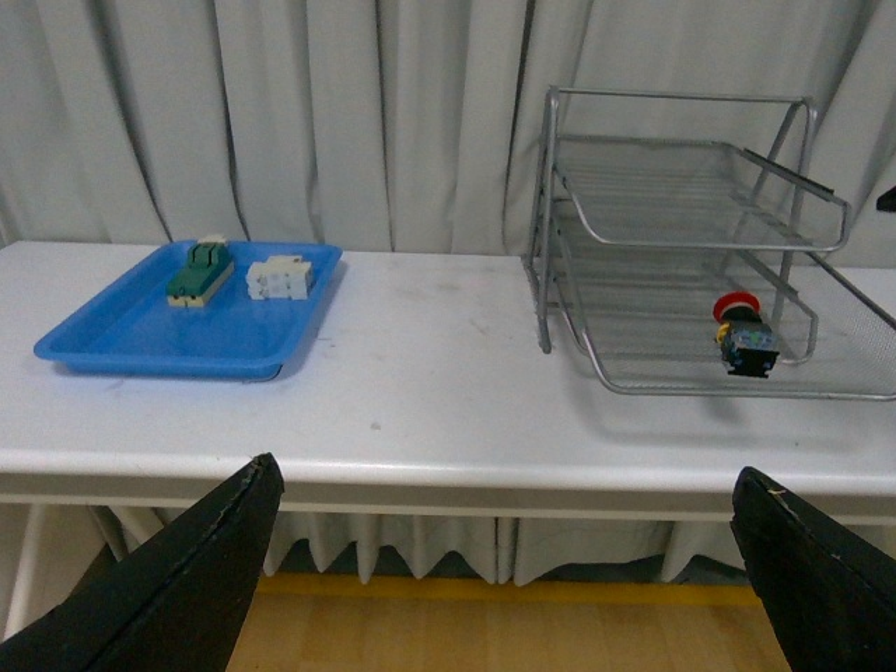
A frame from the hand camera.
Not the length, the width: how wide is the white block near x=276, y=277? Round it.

8 cm

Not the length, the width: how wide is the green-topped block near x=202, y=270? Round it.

6 cm

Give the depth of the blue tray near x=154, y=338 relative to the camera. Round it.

63 cm

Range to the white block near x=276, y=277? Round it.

70 cm

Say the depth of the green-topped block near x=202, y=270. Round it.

71 cm

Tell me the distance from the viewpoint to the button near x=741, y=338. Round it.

44 cm

